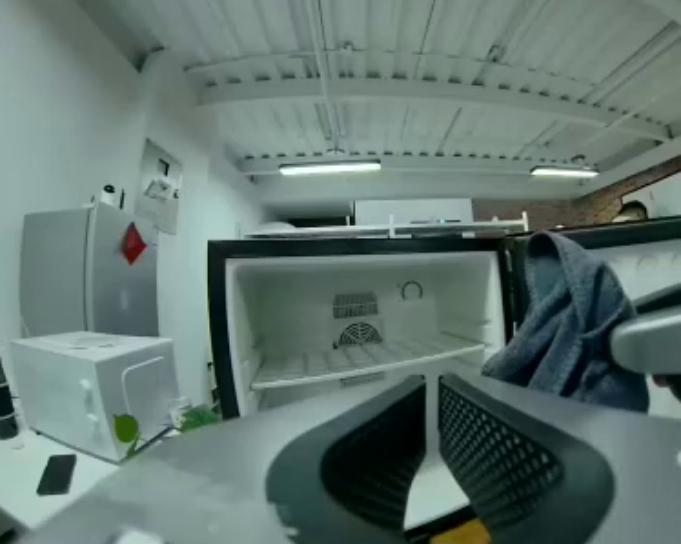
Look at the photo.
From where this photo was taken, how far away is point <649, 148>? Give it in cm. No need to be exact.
200 cm

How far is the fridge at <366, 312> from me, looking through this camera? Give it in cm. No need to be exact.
56 cm

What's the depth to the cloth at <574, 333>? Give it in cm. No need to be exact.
10 cm

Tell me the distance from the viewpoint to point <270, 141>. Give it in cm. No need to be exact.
341 cm

